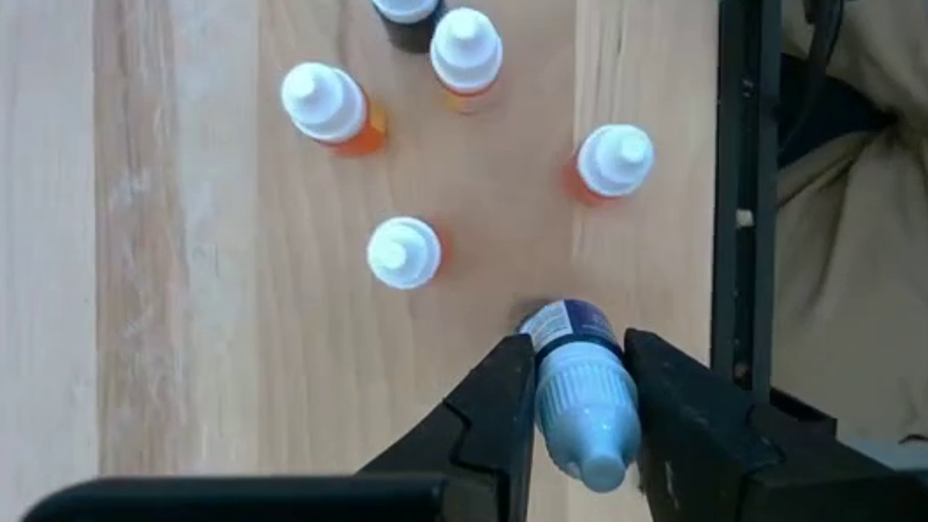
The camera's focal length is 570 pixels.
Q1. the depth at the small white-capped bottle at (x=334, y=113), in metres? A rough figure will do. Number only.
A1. 0.13

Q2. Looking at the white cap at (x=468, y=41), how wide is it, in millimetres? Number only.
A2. 16

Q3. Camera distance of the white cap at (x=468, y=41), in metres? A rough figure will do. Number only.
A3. 0.12

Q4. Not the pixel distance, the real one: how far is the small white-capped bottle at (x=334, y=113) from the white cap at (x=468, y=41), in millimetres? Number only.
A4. 34

